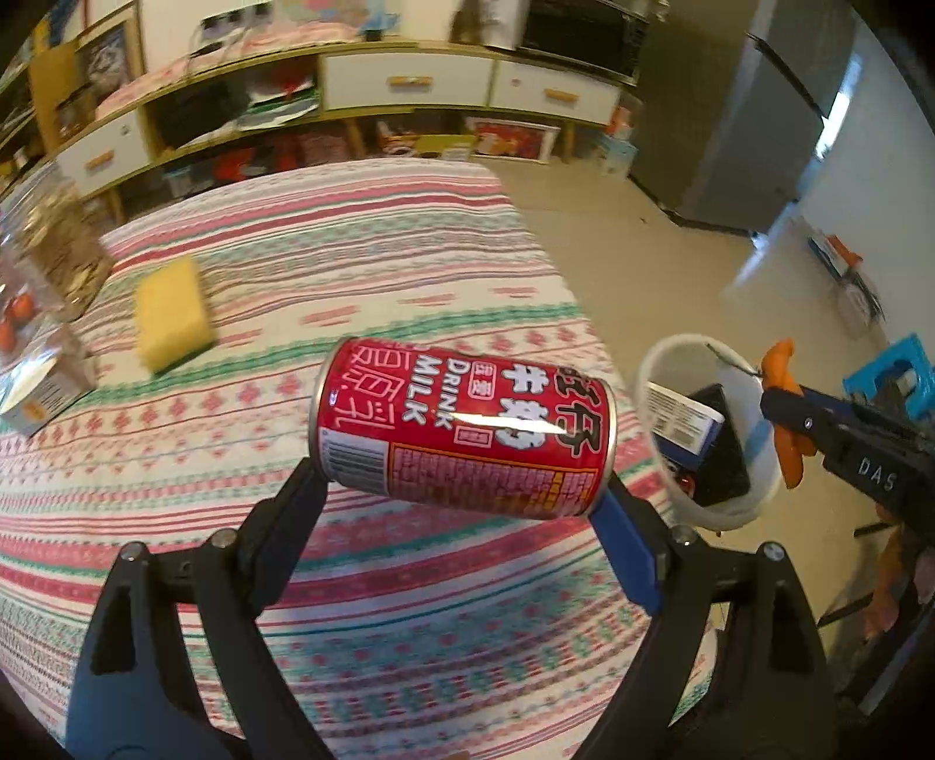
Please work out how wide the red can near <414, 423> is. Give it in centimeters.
4 centimeters
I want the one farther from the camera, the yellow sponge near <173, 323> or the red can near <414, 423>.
the yellow sponge
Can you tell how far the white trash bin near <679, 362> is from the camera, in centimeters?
31 centimeters
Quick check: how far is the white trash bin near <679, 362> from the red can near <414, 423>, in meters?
0.32 meters
